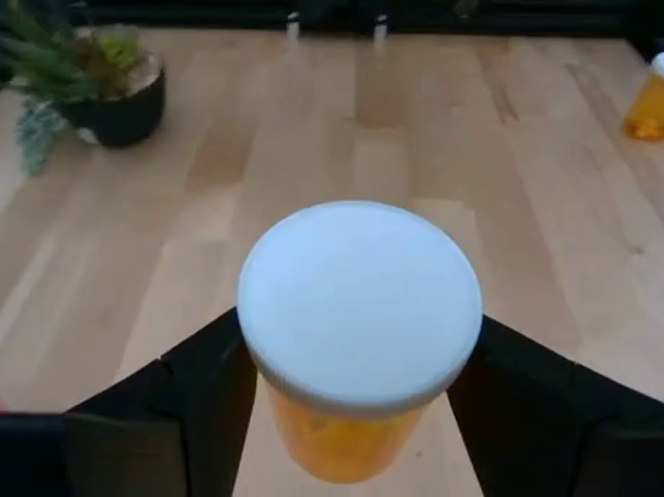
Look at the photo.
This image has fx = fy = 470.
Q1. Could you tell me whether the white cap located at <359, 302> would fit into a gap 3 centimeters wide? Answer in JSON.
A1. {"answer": false}

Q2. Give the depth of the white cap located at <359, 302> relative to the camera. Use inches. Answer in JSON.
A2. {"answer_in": 3.3}

